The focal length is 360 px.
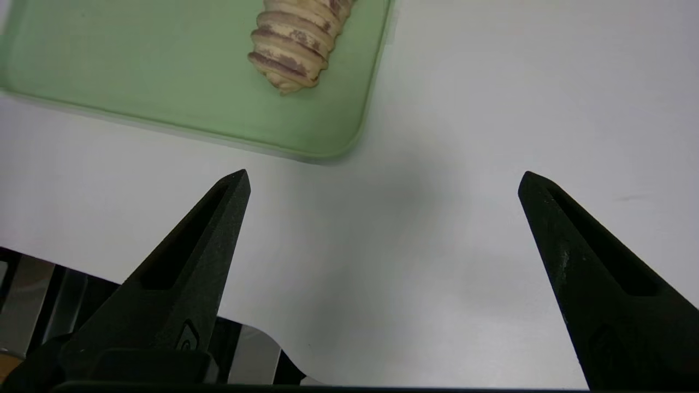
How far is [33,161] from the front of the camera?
0.339 m

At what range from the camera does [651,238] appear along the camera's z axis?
24.7 centimetres

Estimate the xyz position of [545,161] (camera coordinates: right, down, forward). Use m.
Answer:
(0.145, -0.028, 0.264)

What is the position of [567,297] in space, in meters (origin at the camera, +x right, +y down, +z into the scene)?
(0.055, 0.025, 0.089)

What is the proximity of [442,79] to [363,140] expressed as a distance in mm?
80

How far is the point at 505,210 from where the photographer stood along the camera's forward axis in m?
0.265

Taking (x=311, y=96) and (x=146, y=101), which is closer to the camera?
(x=311, y=96)

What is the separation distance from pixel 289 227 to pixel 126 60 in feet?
0.748

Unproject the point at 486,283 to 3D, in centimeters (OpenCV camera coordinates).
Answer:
(9.9, 6.3, 26.1)

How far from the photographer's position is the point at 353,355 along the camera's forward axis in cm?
27.1

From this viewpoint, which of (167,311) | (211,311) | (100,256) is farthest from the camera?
(100,256)

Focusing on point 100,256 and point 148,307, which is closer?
point 148,307

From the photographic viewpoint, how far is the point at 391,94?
11.39 inches

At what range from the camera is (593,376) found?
0.078 m

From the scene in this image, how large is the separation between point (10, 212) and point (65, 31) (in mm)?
185

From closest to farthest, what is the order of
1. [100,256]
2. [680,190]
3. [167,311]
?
[167,311], [680,190], [100,256]

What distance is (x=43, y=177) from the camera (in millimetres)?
336

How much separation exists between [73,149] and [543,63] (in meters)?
0.421

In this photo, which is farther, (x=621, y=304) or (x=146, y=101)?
(x=146, y=101)

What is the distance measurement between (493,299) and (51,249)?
0.391 metres

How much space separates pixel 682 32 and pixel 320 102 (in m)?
0.275

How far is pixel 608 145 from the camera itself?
0.258 m

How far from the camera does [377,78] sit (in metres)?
0.293
